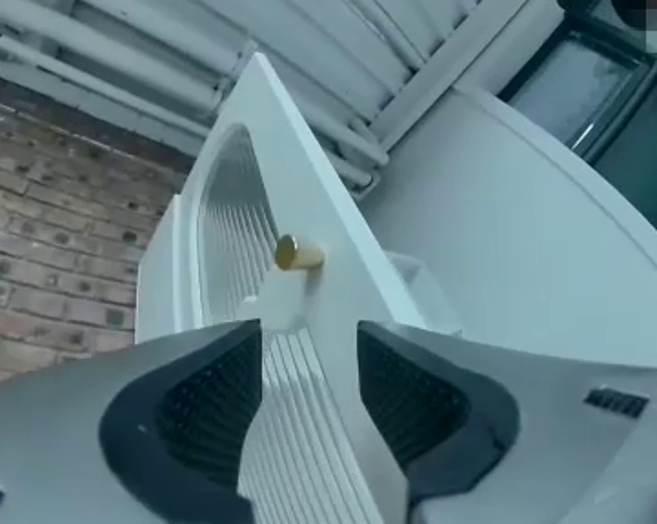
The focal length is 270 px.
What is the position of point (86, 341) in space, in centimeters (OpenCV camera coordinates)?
(-48.9, 19.6, 47.1)

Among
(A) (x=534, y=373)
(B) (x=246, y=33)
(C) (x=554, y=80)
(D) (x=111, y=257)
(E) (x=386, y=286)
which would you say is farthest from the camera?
(C) (x=554, y=80)

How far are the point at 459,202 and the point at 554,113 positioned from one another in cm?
91.3

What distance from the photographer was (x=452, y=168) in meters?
1.385

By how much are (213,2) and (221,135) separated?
3.524 feet

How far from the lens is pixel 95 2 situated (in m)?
0.408

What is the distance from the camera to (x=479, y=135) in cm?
127.6

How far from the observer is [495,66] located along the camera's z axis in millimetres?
1237

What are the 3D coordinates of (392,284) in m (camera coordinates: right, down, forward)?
(0.032, 0.012, 0.140)

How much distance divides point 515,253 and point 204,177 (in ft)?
4.304

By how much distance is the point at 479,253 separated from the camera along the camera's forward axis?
1.273 metres

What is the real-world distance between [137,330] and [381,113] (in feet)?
5.672

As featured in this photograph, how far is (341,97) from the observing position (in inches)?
56.38

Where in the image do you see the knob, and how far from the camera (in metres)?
[299, 255], 0.147 metres

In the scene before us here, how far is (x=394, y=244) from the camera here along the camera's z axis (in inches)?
63.19

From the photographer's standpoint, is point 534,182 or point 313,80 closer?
point 534,182

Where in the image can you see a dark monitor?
(645, 148)

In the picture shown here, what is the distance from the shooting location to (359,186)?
1.575m

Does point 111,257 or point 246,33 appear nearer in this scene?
point 111,257
